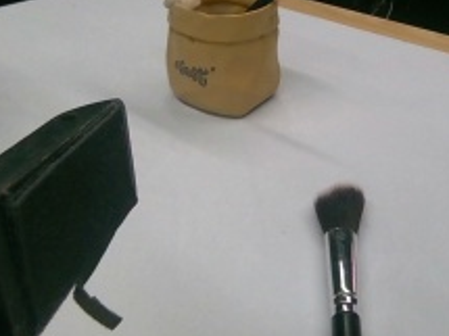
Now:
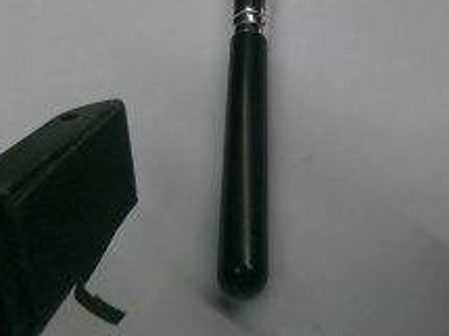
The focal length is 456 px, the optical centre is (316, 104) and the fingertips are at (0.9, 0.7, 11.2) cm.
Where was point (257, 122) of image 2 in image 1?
out of view
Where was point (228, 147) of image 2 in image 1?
out of view
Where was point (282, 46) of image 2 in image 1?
[370, 320]
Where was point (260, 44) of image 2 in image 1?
[355, 322]
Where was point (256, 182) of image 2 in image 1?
out of view
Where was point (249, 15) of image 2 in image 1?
[346, 296]
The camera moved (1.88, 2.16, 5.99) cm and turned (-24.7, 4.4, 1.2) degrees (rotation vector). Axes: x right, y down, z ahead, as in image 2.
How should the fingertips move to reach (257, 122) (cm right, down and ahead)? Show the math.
Match in image 1: out of view, so can't triangulate
Depth ≈ 12.1 cm
Right of the camera = (x - centre x) × depth / focal length = (257 - 316) × 12.1 / 456 = -1.6 cm
Down from the camera = (y - centre y) × depth / focal length = (122 - 104) × 12.1 / 456 = 0.5 cm
From the fingertips = (right, down, depth) - fingertips = (-1.6, 0.5, 12.1) - (0.9, 0.7, 11.2) = (-2.5, -0.2, 0.9) cm
Would the fingertips close on that exact spot? maybe
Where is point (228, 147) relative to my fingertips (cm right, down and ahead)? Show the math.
Match in image 1: out of view, so can't triangulate
Depth ≈ 11.8 cm
Right of the camera = (x - centre x) × depth / focal length = (228 - 316) × 11.8 / 456 = -2.3 cm
Down from the camera = (y - centre y) × depth / focal length = (147 - 104) × 11.8 / 456 = 1.1 cm
From the fingertips = (right, down, depth) - fingertips = (-2.3, 1.1, 11.8) - (0.9, 0.7, 11.2) = (-3.2, 0.4, 0.6) cm
Would the fingertips close on that exact spot? maybe
